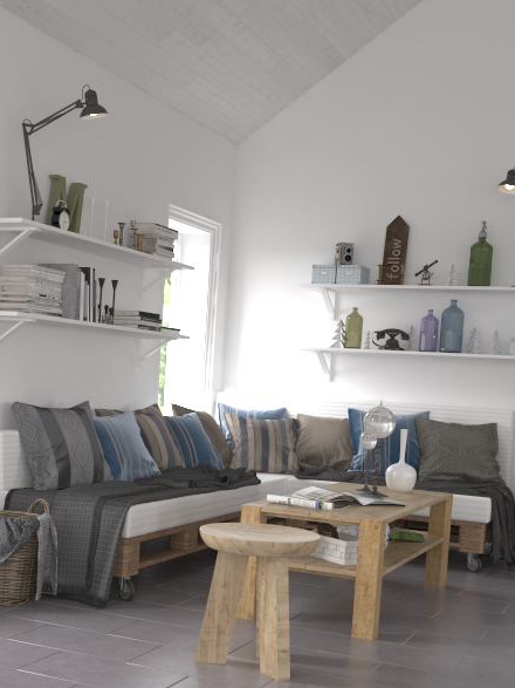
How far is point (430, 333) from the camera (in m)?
6.526
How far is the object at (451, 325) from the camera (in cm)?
651.1
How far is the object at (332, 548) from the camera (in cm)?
447.1
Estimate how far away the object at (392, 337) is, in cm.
671.1
